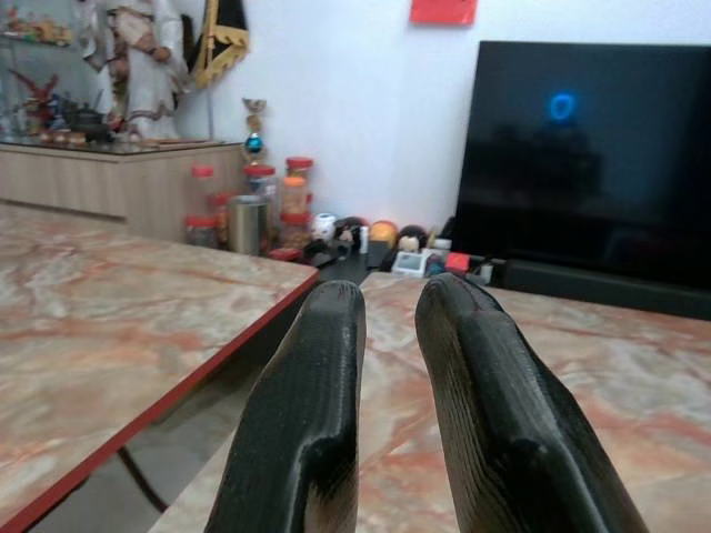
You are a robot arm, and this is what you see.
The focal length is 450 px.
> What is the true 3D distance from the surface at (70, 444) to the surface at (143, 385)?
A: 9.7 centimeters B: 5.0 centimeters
A
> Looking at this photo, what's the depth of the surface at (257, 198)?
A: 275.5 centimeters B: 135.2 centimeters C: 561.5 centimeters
B
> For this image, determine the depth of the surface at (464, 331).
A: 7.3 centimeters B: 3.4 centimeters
A
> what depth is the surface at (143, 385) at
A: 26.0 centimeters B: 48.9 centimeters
B
